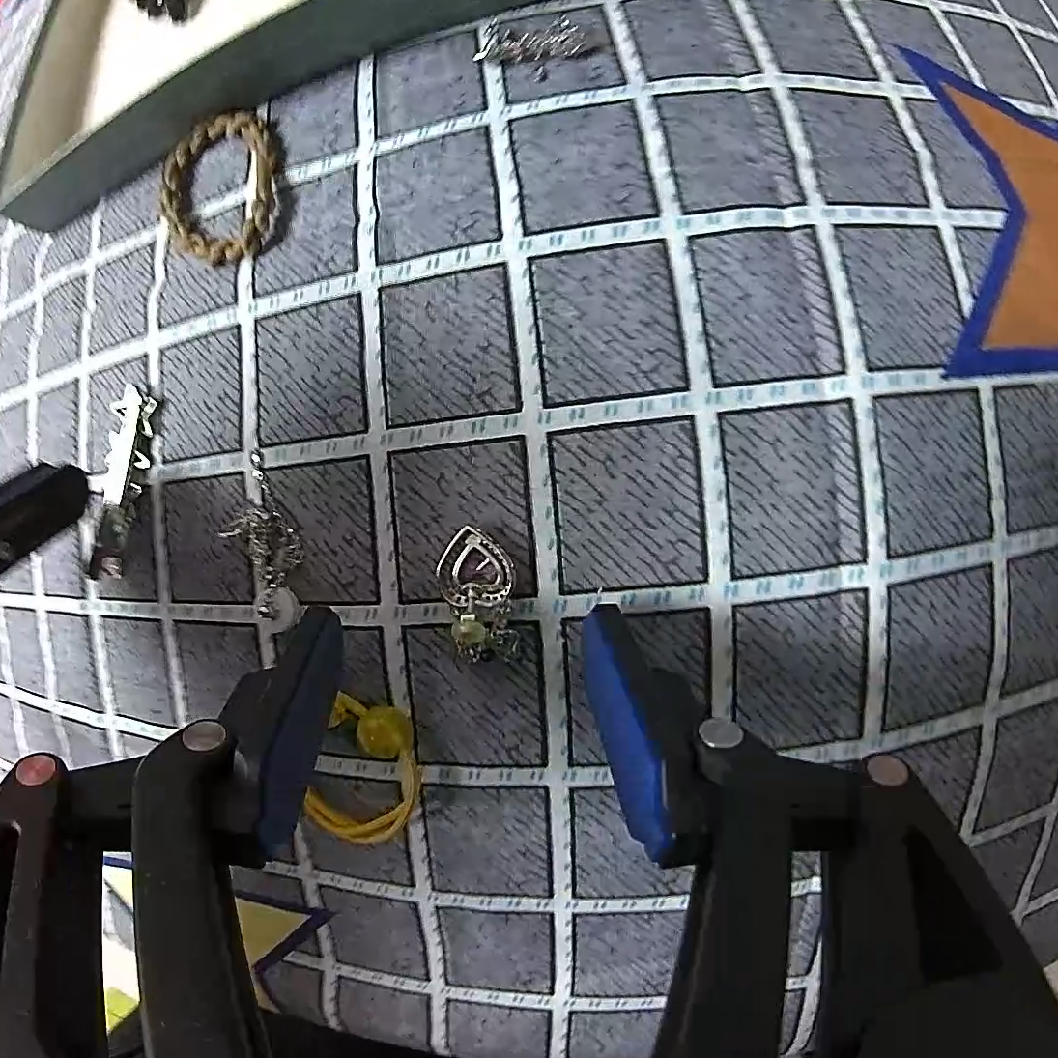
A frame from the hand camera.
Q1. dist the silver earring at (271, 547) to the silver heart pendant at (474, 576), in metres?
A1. 0.057 metres

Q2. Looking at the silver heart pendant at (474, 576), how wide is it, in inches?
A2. 0.7 inches

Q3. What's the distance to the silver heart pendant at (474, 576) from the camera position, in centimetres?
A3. 13.9 centimetres

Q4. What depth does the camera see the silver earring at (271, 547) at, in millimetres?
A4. 156 millimetres

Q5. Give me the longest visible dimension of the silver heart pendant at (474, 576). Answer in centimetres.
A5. 3.2 centimetres

